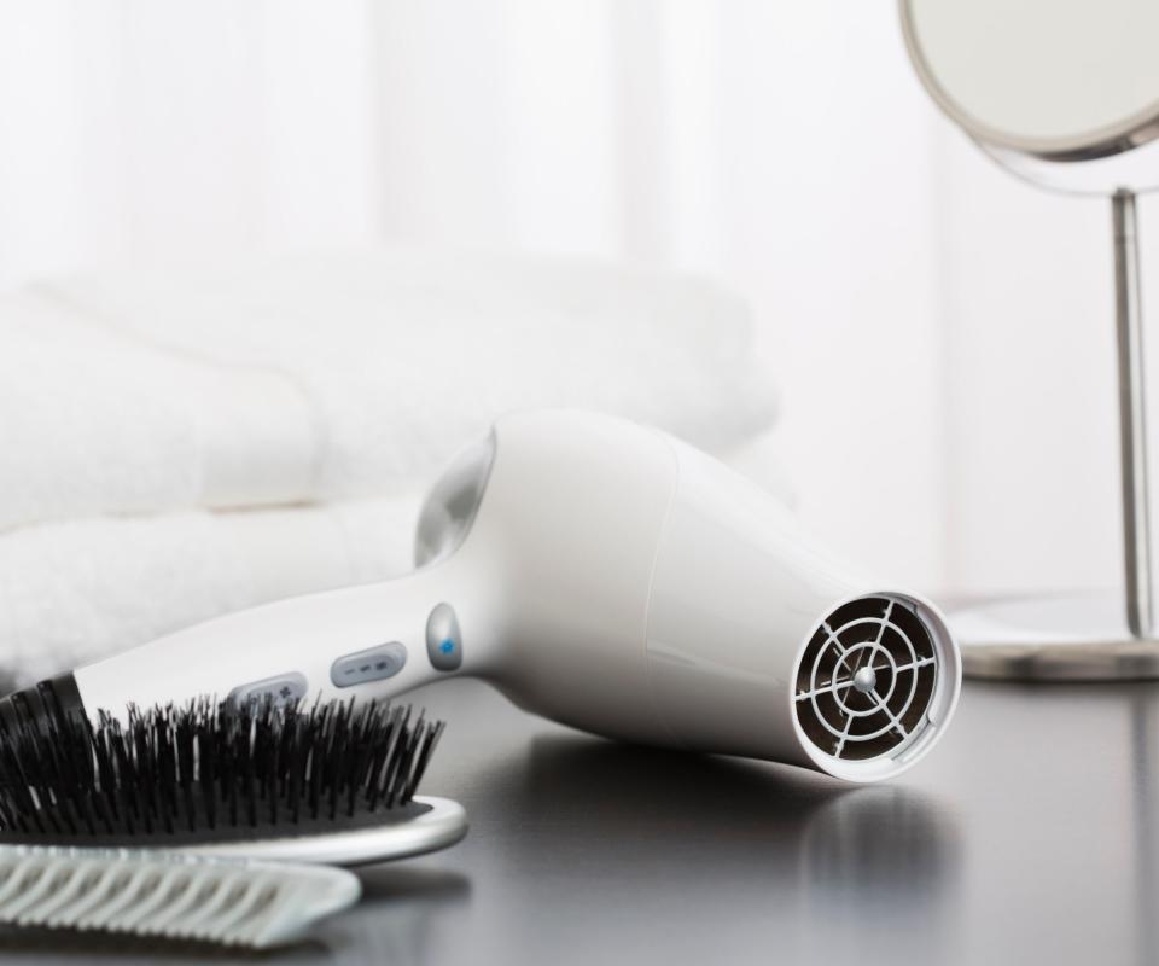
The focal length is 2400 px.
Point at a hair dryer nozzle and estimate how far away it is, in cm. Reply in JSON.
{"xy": [875, 685], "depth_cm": 59.2}
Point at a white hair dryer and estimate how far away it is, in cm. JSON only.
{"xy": [594, 614], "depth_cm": 61.8}
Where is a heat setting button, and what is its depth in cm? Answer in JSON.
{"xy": [368, 664], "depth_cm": 64.3}
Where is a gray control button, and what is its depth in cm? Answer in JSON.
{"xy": [271, 690], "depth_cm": 62.5}
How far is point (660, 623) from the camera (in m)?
0.601
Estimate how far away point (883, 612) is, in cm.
59.2
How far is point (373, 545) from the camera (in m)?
0.828
